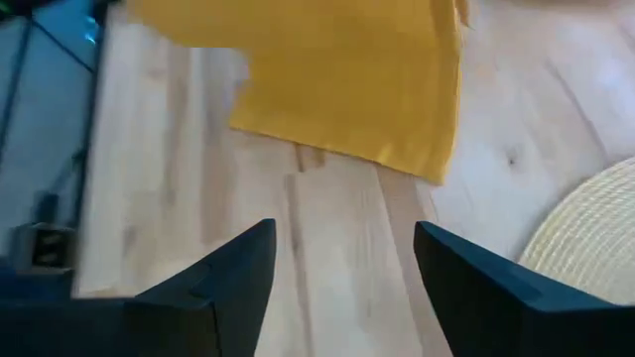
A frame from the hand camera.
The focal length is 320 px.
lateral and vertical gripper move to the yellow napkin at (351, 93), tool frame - 0.9 inches right and 0.9 inches up
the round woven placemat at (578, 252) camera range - 9.2 inches
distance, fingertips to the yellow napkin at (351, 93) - 9.2 inches
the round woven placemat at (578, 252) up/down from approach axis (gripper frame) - 3.0 inches down
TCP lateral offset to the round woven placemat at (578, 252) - 7.1 inches right
